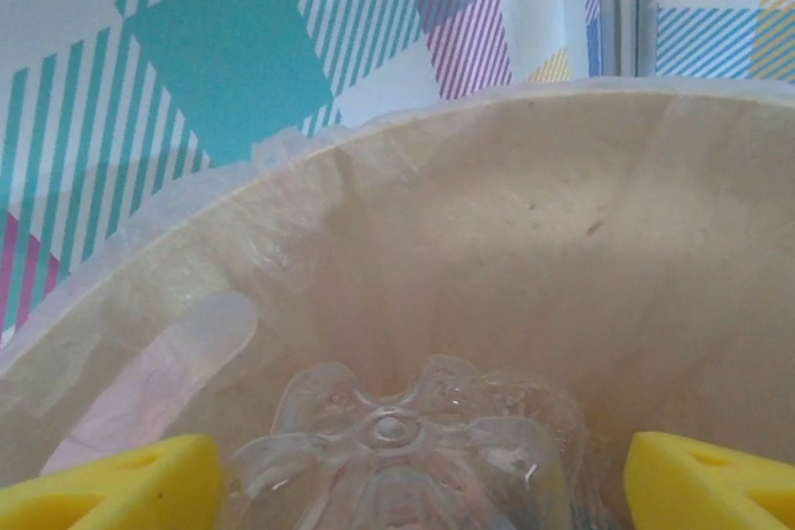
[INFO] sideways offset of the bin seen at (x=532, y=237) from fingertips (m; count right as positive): 0.04
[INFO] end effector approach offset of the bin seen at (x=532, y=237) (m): 0.12
